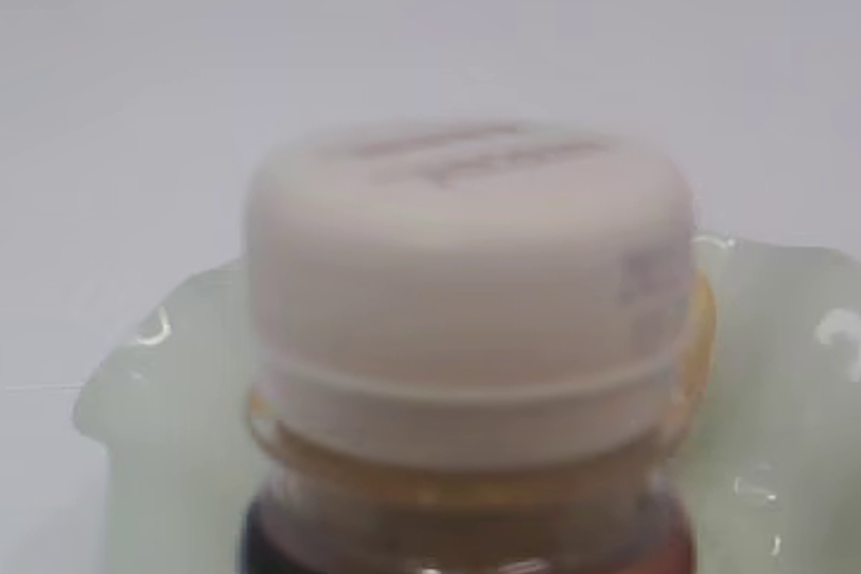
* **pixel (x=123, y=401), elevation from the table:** 50 millimeters
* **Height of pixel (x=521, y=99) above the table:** 0 millimeters
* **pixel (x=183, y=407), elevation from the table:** 44 millimeters
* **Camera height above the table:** 198 millimeters
